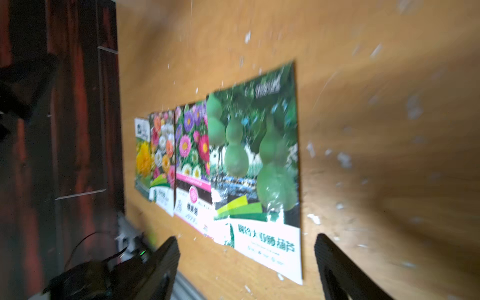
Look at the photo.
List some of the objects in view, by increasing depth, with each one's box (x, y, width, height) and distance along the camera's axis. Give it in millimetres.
- colorful flower seed packet: [206, 63, 96, 221], 175 mm
- colorful flower seed packet: [175, 101, 39, 135], 258 mm
- colorful flower seed packet: [149, 110, 27, 106], 338 mm
- colorful flower seed packet: [134, 118, 19, 81], 404 mm

